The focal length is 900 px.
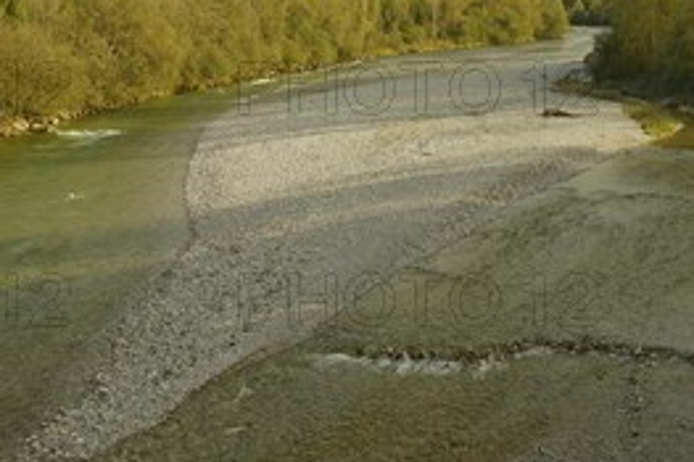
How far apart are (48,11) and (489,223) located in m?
56.7

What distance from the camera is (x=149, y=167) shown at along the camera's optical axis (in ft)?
172

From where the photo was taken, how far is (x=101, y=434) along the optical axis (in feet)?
69.8

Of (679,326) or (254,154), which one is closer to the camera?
(679,326)

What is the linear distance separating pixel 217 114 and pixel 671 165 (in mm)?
40815

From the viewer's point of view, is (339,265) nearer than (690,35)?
Yes

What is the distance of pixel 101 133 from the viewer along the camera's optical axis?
67.7 metres

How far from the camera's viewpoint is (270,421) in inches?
844

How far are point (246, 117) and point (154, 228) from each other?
35268 millimetres

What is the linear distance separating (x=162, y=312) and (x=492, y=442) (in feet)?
40.5

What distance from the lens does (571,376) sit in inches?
888

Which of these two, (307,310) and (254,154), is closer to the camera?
(307,310)

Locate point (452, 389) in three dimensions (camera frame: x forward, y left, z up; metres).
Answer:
(22.39, -2.65, -3.88)

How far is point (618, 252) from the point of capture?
105 ft

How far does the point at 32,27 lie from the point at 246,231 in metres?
43.8

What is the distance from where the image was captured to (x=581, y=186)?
42692 mm

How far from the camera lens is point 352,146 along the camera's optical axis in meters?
54.2

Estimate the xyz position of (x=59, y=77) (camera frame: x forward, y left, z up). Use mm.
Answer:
(72354, 21455, 11810)

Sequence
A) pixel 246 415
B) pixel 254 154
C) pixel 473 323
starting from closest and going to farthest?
pixel 246 415 < pixel 473 323 < pixel 254 154

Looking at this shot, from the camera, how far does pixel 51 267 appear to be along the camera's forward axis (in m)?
33.9

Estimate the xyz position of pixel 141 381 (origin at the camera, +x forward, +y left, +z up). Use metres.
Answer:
(23.85, 4.95, -3.66)

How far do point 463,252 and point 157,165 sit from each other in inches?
997

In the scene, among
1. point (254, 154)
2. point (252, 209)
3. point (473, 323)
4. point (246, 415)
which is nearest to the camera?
point (246, 415)
